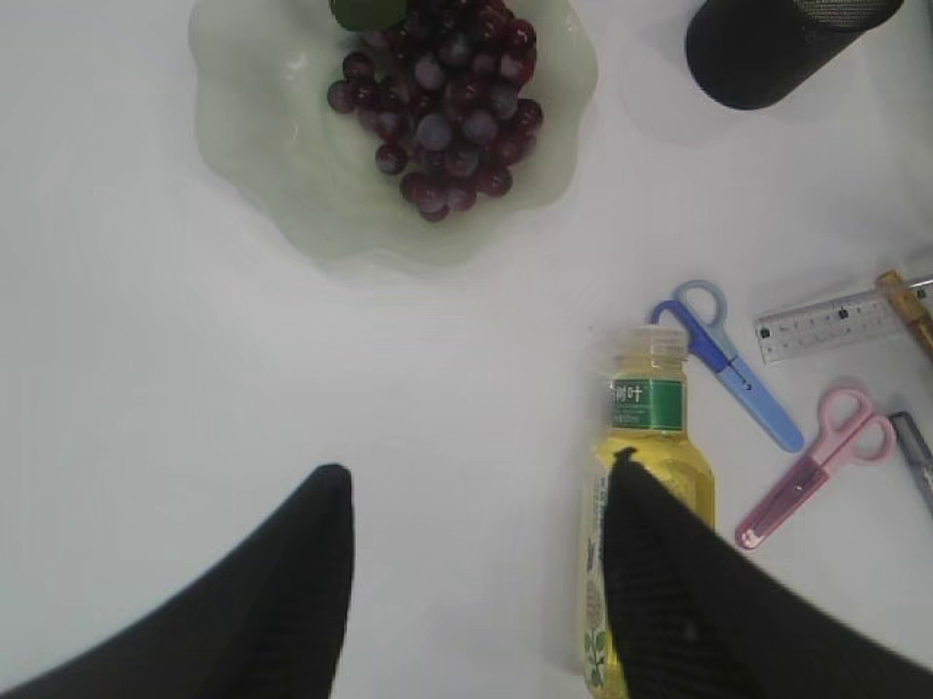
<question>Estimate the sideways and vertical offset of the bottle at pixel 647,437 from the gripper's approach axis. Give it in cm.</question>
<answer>Right 9.5 cm; down 12.5 cm.</answer>
